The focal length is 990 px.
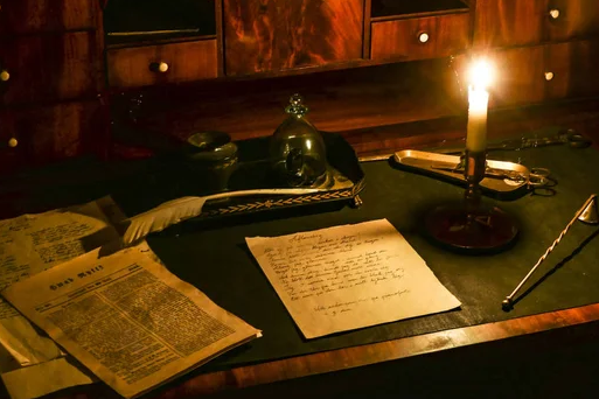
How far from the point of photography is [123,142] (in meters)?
2.38

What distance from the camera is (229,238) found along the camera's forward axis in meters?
1.73

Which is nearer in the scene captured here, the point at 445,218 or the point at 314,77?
the point at 445,218

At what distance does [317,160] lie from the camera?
1.86 meters

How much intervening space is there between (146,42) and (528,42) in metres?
0.97

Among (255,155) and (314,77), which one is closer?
(255,155)

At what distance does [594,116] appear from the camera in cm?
252

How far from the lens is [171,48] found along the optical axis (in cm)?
228

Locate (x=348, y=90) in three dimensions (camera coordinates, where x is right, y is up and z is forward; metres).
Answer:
(0.13, 0.30, 2.70)

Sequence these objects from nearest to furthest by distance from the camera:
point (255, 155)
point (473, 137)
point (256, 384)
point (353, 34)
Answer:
point (256, 384)
point (473, 137)
point (255, 155)
point (353, 34)

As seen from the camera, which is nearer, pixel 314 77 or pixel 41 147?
pixel 41 147

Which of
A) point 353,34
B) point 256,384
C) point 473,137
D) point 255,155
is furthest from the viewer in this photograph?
point 353,34

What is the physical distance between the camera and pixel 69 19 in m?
2.16

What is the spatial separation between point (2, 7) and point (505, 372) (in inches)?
50.7

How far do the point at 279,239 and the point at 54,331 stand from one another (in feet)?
1.45

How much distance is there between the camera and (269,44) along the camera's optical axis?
7.72ft

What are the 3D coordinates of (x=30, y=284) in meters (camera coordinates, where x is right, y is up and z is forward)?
(-0.43, -0.13, 1.57)

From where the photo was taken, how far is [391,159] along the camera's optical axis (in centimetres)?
200

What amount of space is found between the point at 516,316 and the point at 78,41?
119 cm

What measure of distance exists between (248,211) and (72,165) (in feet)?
2.19

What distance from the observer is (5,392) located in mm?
1340

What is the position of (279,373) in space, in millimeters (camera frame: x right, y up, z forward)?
(-28, -246, 1392)

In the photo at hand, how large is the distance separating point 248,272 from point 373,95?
1.14 metres
